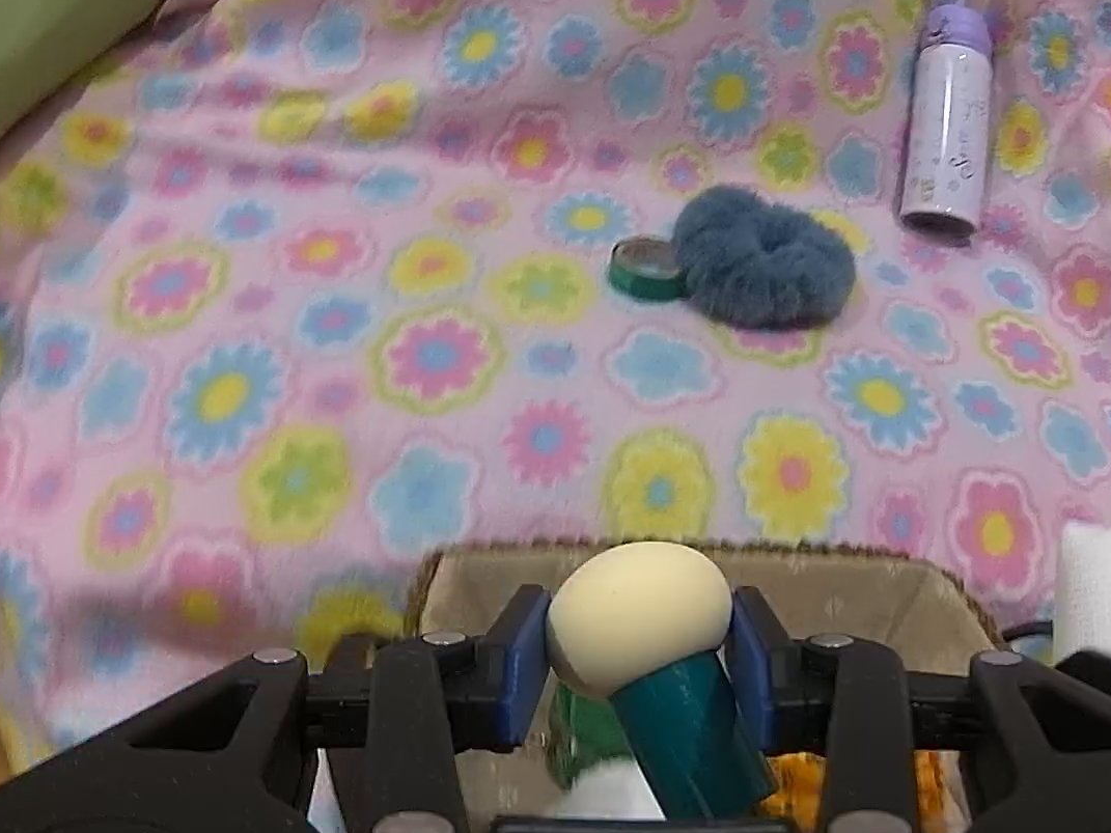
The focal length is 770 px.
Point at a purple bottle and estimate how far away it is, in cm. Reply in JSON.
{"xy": [947, 127], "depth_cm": 53.6}
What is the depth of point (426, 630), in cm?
26.1
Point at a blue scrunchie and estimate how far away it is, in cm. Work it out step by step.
Location: (761, 265)
Opposite edges: (671, 232), (846, 299)
Apparent size = sqrt((846 - 671)^2 + (299 - 232)^2) = 187 px
Physical size: about 11.0 cm
Depth = focal length * physical size / apparent size = 770 * 11.0 / 187 = 45.3 cm
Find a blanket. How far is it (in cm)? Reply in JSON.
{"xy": [328, 329], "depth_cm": 37.9}
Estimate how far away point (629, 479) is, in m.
0.337
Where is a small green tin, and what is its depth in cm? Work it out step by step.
Location: (646, 265)
Opposite edges: (607, 269), (681, 269)
Apparent size = 681 - 607 = 74 px
Physical size: about 4.3 cm
Depth = focal length * physical size / apparent size = 770 * 4.3 / 74 = 44.7 cm
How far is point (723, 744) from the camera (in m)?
0.126
